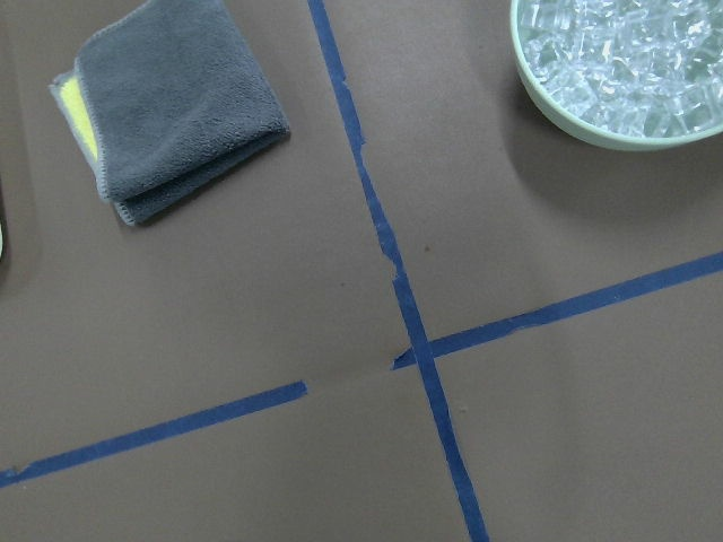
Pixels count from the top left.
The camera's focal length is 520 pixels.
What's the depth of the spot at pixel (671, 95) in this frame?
268 millimeters

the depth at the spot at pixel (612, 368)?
289 millimeters

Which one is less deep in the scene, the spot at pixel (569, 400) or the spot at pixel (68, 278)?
The spot at pixel (569, 400)

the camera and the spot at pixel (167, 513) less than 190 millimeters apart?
No

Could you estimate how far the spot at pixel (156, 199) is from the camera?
329 millimeters

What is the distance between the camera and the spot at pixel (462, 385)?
299 millimeters

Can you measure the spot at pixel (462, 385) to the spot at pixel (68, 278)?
260 millimeters

